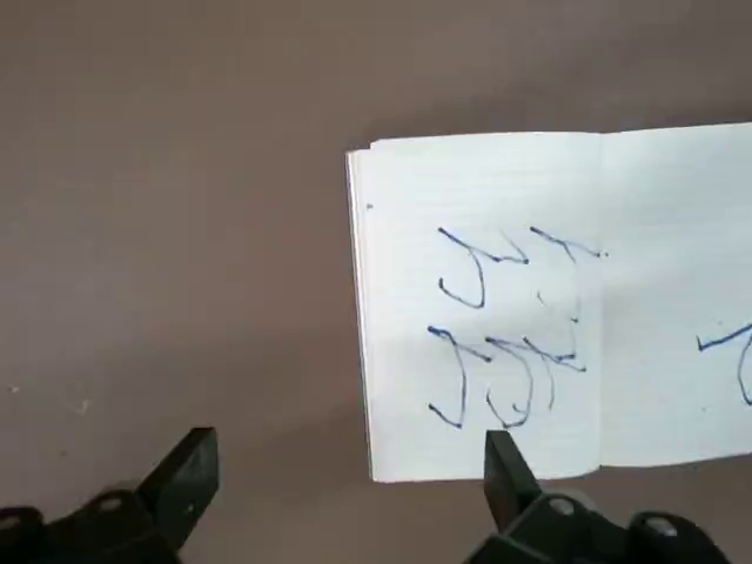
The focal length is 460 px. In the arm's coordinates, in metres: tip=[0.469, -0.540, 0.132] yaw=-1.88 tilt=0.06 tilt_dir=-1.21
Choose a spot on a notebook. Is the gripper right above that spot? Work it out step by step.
Notebook: at (555, 294)
Where the gripper would land: (358, 350)
Gap right in the image ≈ 0.119 m
Gap up in the image ≈ 0.035 m
Image right, in the arm's axes = (cos(yaw), sin(yaw)) = (cos(-1.88), sin(-1.88)) = (-0.304, -0.953)
Image up, in the arm's axes = (-sin(yaw), cos(yaw)) = (0.953, -0.304)
Move = gap right × image right + gap up × image up = 0.119 × (-0.304, -0.953) + 0.035 × (0.953, -0.304) = (-0.003, -0.124) m
Target = tip + move = (0.469, -0.540) + (-0.003, -0.124) = (0.466, -0.664) m
Length of the move = √((-0.003)² + (-0.124)²) = 0.124 m
Lined up (within 0.02 m)? 0.124 ≥ 0.02, so no
